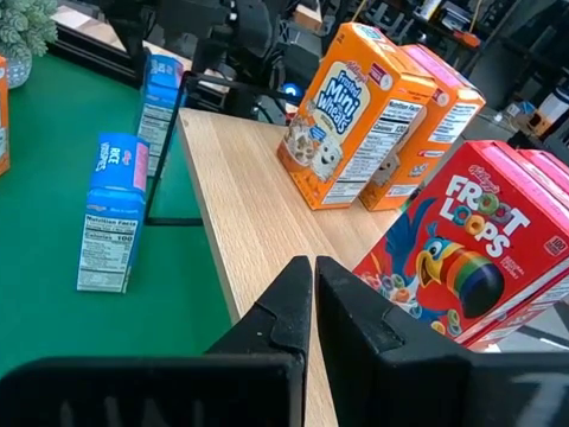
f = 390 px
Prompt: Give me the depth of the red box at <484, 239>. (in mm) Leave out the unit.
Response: 194

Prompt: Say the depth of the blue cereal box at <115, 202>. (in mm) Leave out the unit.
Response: 270

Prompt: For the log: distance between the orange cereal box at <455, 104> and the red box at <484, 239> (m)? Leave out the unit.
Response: 0.123

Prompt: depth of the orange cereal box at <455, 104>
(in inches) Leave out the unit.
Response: 10.8

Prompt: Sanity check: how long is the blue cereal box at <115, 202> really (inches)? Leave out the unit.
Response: 5.4

